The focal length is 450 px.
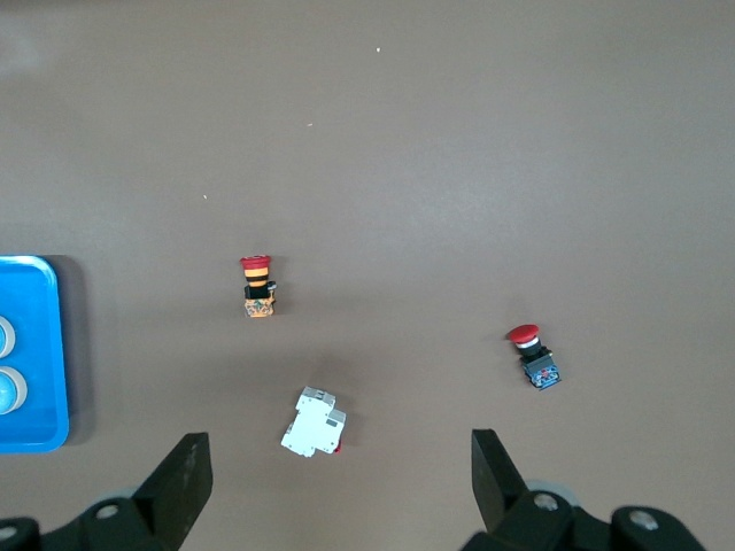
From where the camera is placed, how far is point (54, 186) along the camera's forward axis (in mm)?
589

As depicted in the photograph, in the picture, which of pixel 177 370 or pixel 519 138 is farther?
pixel 177 370

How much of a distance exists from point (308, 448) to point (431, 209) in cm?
34.6

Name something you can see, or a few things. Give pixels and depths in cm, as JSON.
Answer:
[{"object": "breaker", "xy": [312, 423], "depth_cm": 56.7}]

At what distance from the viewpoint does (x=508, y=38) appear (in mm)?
554

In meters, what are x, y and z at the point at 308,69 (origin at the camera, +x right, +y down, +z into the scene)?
(-0.079, -0.266, 0.566)

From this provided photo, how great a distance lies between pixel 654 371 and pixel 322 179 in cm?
50.4

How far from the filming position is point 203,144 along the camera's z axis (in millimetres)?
578

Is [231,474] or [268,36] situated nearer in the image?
[268,36]

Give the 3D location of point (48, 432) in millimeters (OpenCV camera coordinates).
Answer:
(-438, 212, 601)

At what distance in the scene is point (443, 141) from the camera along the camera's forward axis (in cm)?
56.7

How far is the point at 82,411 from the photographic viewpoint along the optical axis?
61.4cm

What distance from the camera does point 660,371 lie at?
22.91 inches

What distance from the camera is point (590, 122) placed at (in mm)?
559

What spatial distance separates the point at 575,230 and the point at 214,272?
47.7cm

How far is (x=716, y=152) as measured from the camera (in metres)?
0.556

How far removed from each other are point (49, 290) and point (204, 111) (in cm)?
30.6
